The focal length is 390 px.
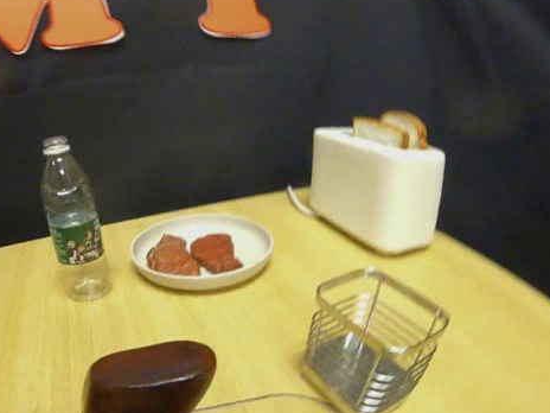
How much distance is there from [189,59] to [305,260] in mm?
488

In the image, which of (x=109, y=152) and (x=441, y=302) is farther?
(x=109, y=152)

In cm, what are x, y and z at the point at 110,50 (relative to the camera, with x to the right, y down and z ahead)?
(-27.2, -34.7, 62.1)

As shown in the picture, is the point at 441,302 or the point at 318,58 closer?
the point at 441,302

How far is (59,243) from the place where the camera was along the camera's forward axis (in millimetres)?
390

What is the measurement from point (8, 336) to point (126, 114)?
51.4cm

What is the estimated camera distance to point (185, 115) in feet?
2.433

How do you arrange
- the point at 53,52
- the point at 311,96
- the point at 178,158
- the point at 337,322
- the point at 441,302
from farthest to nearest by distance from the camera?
the point at 311,96, the point at 178,158, the point at 53,52, the point at 441,302, the point at 337,322

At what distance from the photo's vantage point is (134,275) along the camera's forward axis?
0.486m

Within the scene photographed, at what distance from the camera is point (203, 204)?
83.1cm

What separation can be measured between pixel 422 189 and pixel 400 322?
0.219 meters

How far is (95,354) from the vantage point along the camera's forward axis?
32.1 centimetres

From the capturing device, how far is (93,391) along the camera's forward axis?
0.211ft

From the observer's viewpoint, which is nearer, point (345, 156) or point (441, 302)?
point (441, 302)

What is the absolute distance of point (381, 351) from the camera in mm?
235

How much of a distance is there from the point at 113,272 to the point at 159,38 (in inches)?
20.24

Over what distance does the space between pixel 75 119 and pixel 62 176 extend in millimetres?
326

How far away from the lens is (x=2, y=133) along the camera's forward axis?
568 mm

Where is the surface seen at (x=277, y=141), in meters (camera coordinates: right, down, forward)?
(0.014, -0.165, 0.868)

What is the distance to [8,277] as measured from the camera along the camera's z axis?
462 millimetres

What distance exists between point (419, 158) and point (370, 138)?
93 millimetres

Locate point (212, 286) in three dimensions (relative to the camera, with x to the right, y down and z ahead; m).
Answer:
(-0.074, 0.110, 0.450)

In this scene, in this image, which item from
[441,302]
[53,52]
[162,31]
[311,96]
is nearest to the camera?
[441,302]
